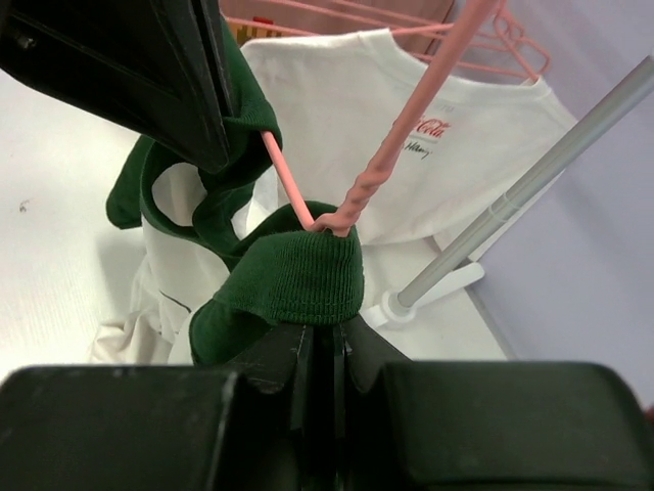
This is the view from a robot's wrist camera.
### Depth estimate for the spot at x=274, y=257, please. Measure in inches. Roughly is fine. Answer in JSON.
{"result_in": 5}

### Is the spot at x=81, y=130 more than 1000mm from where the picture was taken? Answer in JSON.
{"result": false}

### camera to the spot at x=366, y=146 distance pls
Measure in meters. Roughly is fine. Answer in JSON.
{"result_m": 0.47}

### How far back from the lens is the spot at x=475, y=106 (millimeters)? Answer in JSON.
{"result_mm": 416}

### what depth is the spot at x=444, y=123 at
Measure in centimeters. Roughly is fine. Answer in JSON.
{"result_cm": 44}

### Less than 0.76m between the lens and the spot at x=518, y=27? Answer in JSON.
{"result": true}

